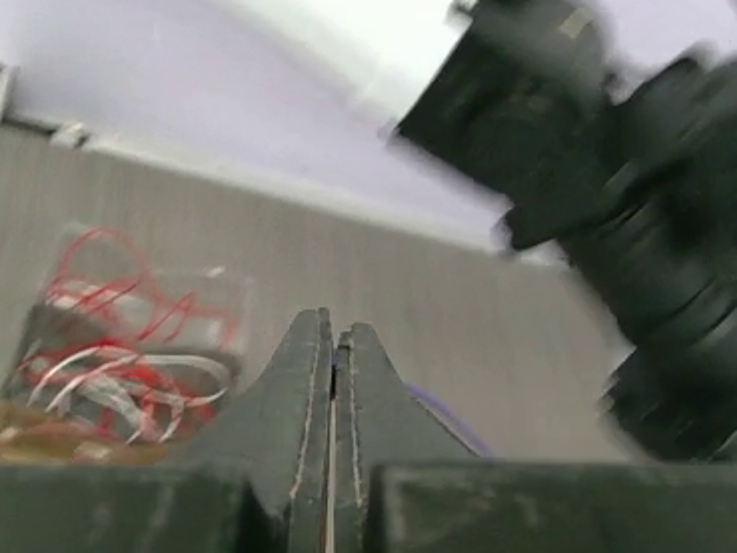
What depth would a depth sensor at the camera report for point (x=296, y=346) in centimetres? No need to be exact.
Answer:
13
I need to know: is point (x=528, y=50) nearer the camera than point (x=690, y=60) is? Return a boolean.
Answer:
True
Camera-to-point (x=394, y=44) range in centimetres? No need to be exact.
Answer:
25
